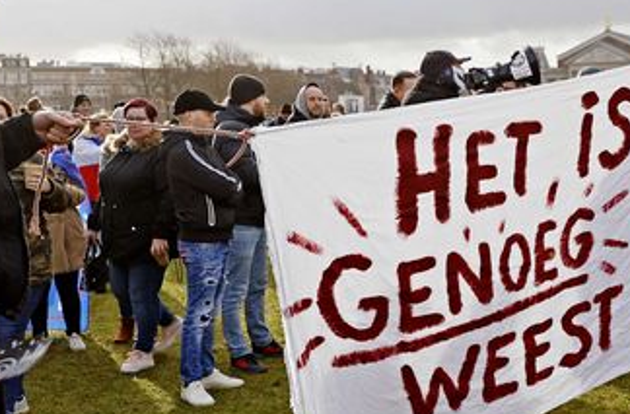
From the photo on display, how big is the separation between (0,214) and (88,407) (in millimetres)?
3757

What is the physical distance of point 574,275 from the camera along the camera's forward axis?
361 cm

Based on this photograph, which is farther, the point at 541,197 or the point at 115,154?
the point at 115,154

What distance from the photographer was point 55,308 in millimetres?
8212

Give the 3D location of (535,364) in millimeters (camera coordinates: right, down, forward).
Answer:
(927, 663, 3535)

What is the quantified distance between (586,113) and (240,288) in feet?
12.5

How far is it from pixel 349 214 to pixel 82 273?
5264 millimetres

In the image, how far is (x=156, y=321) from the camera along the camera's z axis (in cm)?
718

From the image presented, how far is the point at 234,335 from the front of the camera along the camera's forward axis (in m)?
6.90

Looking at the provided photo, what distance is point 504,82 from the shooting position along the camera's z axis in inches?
264

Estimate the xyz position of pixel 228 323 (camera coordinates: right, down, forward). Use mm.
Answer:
(-661, 916, 6896)

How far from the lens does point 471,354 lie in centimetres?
342

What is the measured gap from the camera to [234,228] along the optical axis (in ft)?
22.0

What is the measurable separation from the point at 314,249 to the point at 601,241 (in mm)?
1337

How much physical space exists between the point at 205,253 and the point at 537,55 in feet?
9.38

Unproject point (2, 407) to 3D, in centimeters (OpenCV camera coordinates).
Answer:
(-102, 67, 301)

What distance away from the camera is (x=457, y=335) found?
3389mm

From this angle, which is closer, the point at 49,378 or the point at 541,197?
the point at 541,197

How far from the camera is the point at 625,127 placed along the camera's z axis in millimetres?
3677

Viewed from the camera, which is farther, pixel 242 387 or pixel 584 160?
pixel 242 387

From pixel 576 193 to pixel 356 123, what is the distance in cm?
105

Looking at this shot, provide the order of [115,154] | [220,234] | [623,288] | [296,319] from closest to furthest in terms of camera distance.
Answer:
[296,319], [623,288], [220,234], [115,154]

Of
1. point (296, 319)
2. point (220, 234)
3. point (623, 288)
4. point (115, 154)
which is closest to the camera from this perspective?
point (296, 319)
